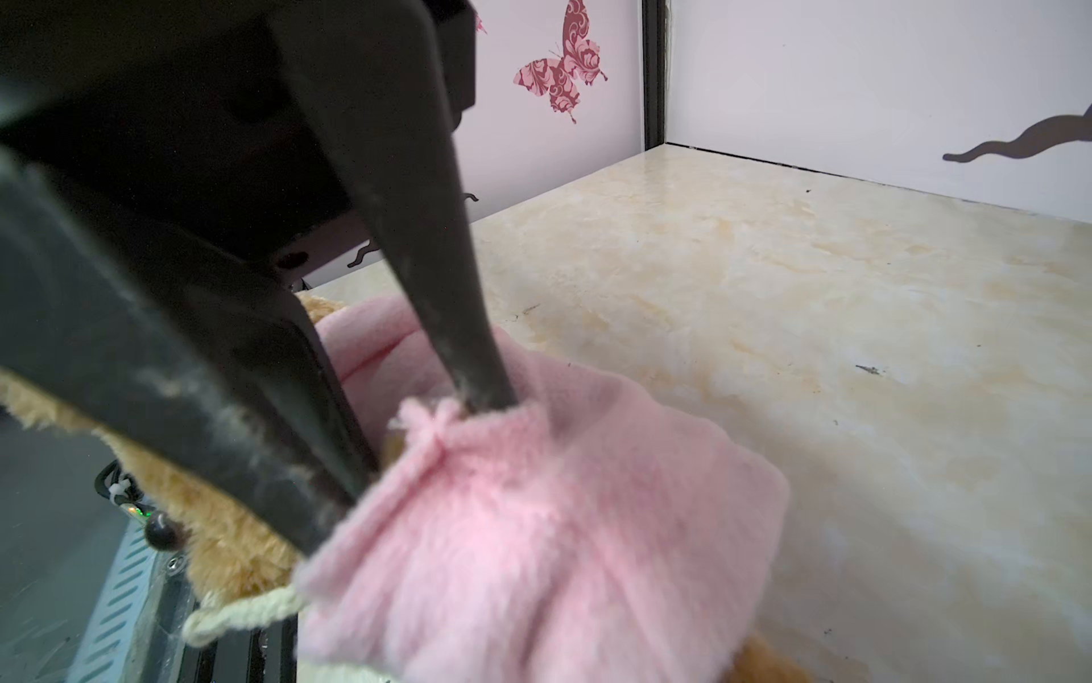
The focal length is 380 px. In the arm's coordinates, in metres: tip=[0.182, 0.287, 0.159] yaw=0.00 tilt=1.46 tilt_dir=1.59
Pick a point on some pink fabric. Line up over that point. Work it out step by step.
Pink fabric: at (559, 544)
Spot straight below the gripper: (525, 542)
Gap right in the picture ≈ 0.013 m
Gap up in the picture ≈ -0.023 m
Picture right, in the arm's axes = (cos(yaw), sin(yaw)) = (cos(0.00), sin(0.00)) = (1.000, 0.000)
Picture up, in the arm's axes = (-sin(yaw), cos(yaw)) = (0.000, 1.000)
Move = gap right × picture right + gap up × picture up = 0.013 × (1.000, 0.000) + (-0.023) × (0.000, 1.000) = (0.013, -0.023) m
Target = tip + move = (0.182, 0.287) + (0.013, -0.023) = (0.195, 0.264) m
Distance to move = √(0.013² + (-0.023)²) = 0.026 m
Already lined up (within 0.02 m)? 0.026 ≥ 0.02, so no
